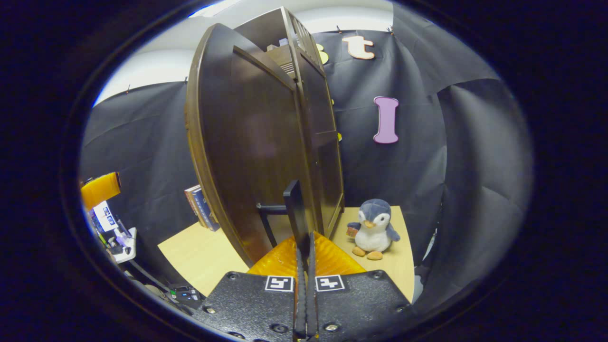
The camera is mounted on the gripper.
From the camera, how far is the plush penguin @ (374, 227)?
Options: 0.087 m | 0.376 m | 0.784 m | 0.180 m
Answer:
0.376 m
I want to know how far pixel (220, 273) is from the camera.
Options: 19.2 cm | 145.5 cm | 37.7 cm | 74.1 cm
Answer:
37.7 cm
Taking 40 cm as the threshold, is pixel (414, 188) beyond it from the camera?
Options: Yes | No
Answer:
Yes
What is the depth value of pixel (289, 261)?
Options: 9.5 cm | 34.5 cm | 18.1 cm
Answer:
9.5 cm
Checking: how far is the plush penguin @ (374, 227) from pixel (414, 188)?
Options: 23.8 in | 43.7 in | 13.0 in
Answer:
23.8 in
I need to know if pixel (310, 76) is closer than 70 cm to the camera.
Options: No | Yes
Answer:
Yes
